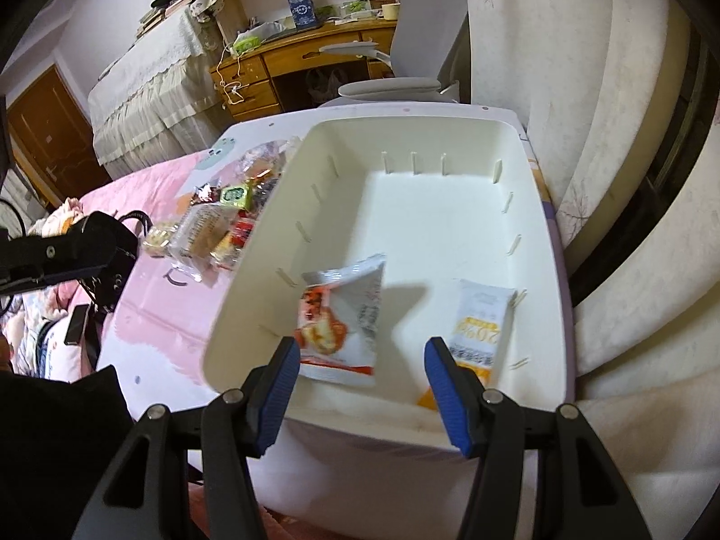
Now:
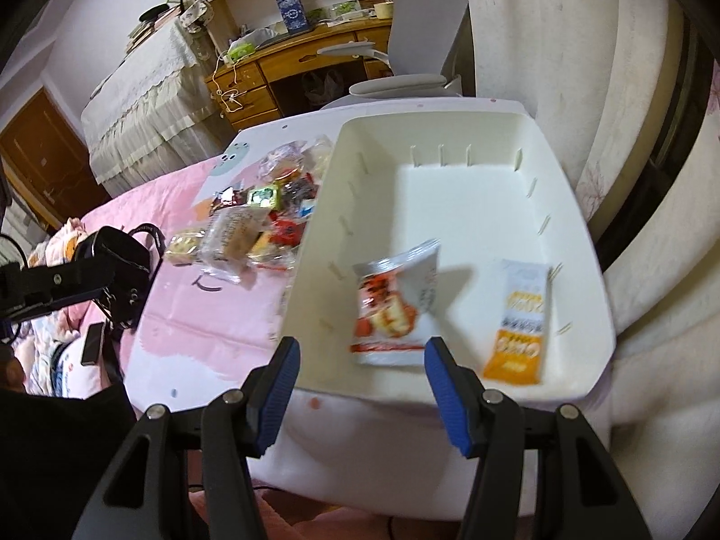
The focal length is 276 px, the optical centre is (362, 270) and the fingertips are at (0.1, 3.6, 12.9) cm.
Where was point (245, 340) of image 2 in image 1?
[201, 337]
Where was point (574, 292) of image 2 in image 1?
[536, 322]
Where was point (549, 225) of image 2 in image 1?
[520, 245]
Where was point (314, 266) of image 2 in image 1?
[258, 272]
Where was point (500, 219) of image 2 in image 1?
[468, 234]
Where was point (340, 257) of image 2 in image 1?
[293, 264]
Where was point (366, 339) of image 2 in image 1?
[302, 351]
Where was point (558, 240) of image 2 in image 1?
[526, 263]
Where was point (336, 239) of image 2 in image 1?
[291, 245]
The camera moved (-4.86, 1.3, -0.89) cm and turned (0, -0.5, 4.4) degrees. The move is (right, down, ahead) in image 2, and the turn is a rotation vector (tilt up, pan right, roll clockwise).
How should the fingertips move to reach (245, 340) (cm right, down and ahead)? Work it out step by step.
Match in image 1: (201, 337)
Lens distortion: too large to triangulate
Estimated depth: about 29.9 cm
Right of the camera: about -13.9 cm
Down from the camera: about 8.3 cm
Offset = (right, down, depth) - fingertips = (-13.9, 8.3, 29.9) - (0.1, 3.6, 12.9) = (-14.0, 4.7, 17.0) cm
If I closed now, would that point be between the fingertips? no
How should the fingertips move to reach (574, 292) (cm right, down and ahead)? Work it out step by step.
Match in image 1: (536, 322)
Lens distortion: too large to triangulate
Estimated depth: about 19.3 cm
Right of the camera: about 19.0 cm
Down from the camera: about 1.9 cm
Offset = (right, down, depth) - fingertips = (19.0, 1.9, 19.3) - (0.1, 3.6, 12.9) = (18.9, -1.7, 6.4) cm
If I closed now, would that point be between the fingertips? no
